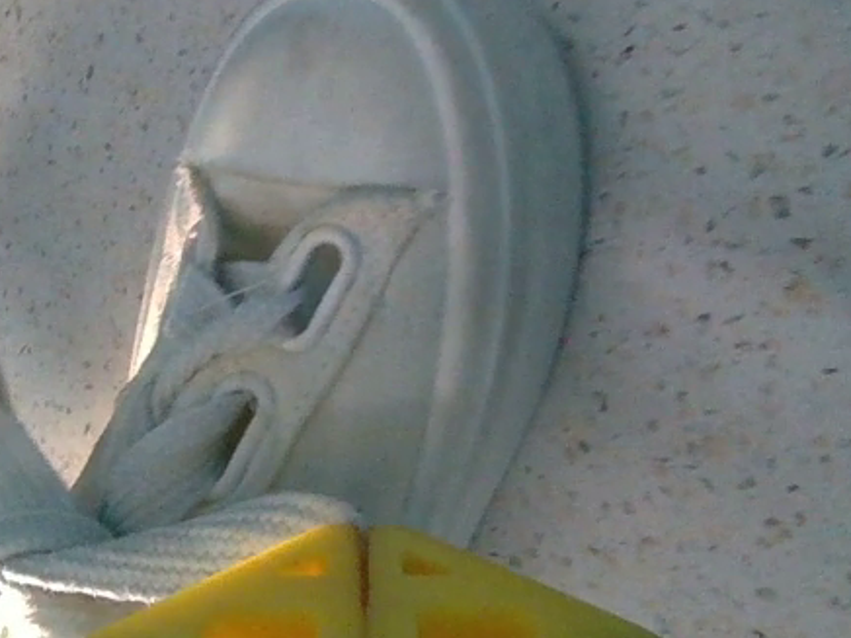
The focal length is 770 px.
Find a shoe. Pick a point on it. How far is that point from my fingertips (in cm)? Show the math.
Where the fingertips would meet: pixel (367, 566), depth ≈ 9.3 cm
Shoe: pixel (360, 283), depth ≈ 13.6 cm
Ahead = object depth − fingertip depth = 13.6 − 9.3 = 4.3 cm
Right of the fingertips ≈ -0.1 cm
Down from the fingertips ≈ -3.4 cm
Total distance = √(ahead² + right² + down²) = √(4.3² + (-0.1)² + (-3.4)²) = 5.5 cm
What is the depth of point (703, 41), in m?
0.152
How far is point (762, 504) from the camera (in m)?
0.144
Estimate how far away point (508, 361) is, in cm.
14.5
